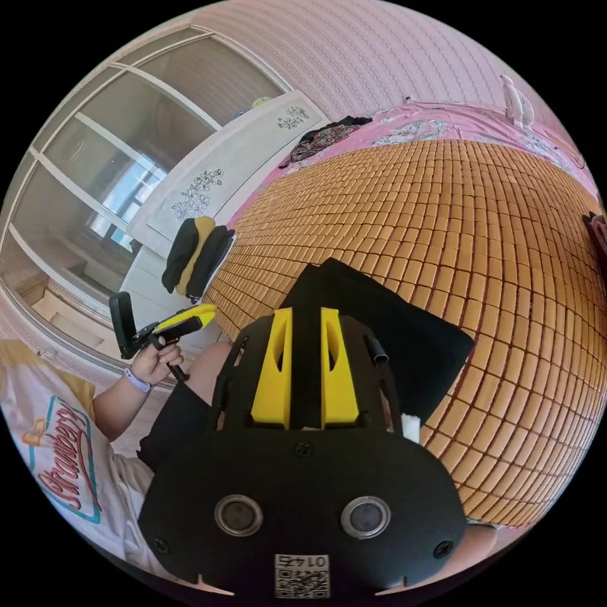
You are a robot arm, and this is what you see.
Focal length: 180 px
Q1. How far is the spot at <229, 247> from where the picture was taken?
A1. 826 millimetres.

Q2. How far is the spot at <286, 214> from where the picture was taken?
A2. 648 millimetres.

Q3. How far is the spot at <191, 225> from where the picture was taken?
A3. 668 millimetres.

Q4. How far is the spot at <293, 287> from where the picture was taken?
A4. 404 millimetres.

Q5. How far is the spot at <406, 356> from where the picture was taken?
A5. 215 millimetres.

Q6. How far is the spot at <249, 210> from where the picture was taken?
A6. 1027 millimetres.

